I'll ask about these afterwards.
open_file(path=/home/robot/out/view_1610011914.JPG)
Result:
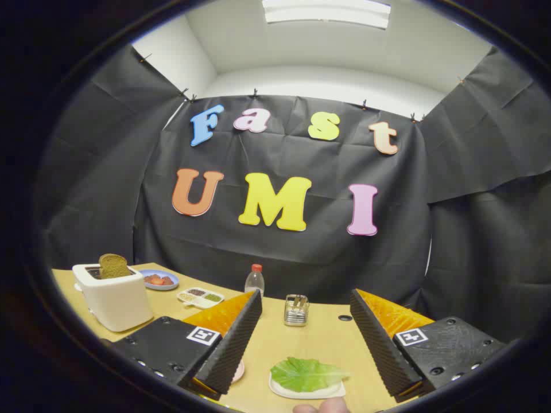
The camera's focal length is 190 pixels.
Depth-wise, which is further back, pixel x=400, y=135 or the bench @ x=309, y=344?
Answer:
pixel x=400, y=135
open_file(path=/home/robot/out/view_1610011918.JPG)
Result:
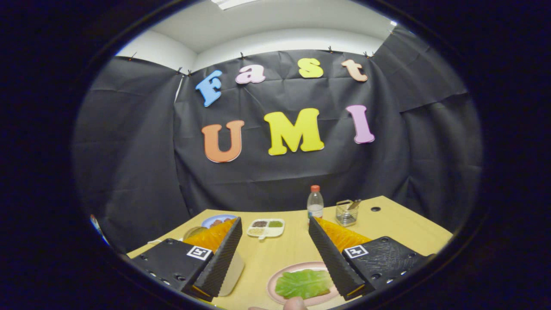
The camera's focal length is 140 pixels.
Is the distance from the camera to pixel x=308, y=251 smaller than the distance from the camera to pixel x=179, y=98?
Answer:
Yes.
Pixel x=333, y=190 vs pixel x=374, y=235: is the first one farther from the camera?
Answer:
Yes.
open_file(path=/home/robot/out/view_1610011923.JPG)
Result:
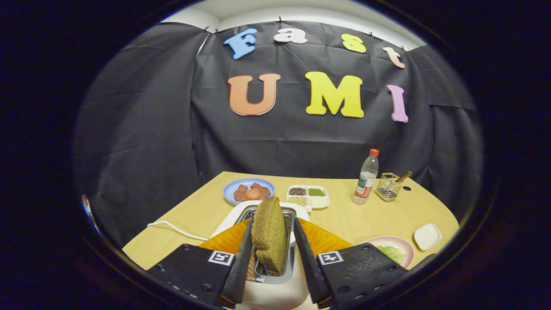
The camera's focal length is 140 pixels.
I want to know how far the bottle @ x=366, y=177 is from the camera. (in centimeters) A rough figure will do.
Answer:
41
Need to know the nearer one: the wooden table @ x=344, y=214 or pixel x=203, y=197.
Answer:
wooden table @ x=344, y=214
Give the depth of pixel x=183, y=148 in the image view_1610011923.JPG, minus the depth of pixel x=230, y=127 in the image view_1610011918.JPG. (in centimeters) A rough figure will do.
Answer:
-22
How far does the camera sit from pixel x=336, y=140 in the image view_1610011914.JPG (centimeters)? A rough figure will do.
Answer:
102
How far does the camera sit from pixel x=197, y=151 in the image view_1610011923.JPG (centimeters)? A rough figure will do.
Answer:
79
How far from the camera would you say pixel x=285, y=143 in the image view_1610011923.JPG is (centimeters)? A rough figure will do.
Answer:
79
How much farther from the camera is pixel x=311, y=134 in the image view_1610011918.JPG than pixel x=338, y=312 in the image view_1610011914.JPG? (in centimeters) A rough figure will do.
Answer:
33
